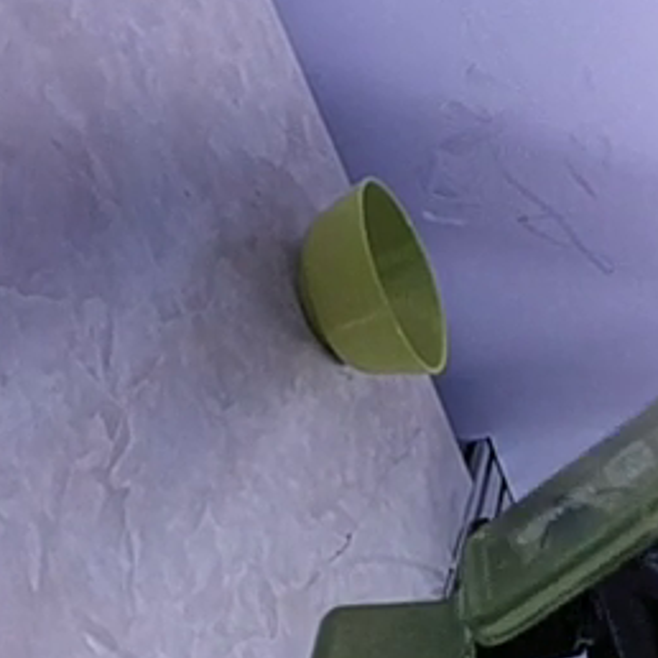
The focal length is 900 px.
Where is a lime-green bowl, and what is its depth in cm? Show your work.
Location: (371, 302)
Edge pixels: (338, 202), (395, 374)
Size in pixels = √((395 - 338)² + (374 - 202)²) = 181 px
Real size ≈ 9.5 cm
Distance from the camera = focal length × real size / size in pixels = 900 × 9.5 / 181 = 47.2 cm
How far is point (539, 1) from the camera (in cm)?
61.9
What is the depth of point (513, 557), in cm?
12.1
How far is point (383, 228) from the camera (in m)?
0.518
